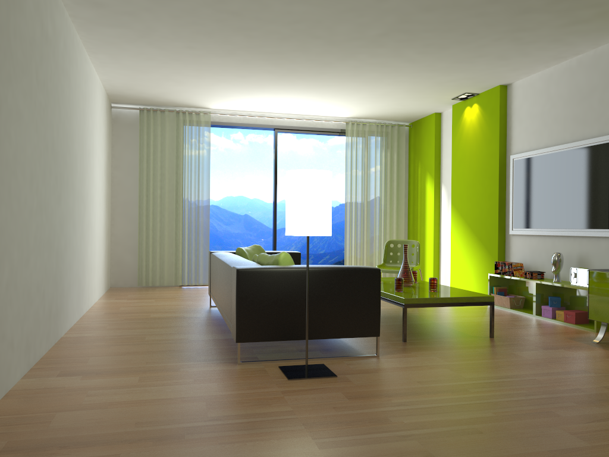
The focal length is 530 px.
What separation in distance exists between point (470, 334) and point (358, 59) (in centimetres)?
294

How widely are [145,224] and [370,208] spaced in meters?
3.47

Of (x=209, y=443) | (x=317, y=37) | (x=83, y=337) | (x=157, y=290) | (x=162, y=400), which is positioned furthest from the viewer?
(x=157, y=290)

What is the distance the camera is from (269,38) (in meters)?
4.88

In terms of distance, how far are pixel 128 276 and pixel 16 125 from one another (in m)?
4.99

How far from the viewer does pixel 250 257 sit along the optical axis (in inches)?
216

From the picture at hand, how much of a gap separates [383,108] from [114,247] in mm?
4380

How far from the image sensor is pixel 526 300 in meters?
5.93

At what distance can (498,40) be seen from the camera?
486 cm

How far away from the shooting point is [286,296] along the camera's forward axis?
11.4 feet

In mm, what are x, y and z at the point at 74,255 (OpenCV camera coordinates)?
(-2072, 244, 4753)

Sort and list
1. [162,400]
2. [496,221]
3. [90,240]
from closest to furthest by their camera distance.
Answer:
[162,400], [90,240], [496,221]

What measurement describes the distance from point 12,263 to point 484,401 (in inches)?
104

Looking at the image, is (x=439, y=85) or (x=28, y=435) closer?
(x=28, y=435)

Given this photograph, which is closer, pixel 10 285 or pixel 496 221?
pixel 10 285

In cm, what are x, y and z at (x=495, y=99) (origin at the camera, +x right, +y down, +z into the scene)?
(233, -157, 642)

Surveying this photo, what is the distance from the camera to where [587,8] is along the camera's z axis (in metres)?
4.12

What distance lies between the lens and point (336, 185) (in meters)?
14.5

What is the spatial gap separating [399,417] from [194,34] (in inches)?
149

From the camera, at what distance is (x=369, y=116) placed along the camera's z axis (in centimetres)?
820

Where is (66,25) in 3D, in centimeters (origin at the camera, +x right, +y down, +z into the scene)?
(-193, -165, 428)

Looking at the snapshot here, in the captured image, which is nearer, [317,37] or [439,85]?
[317,37]

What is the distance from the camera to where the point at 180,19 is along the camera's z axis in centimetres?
445
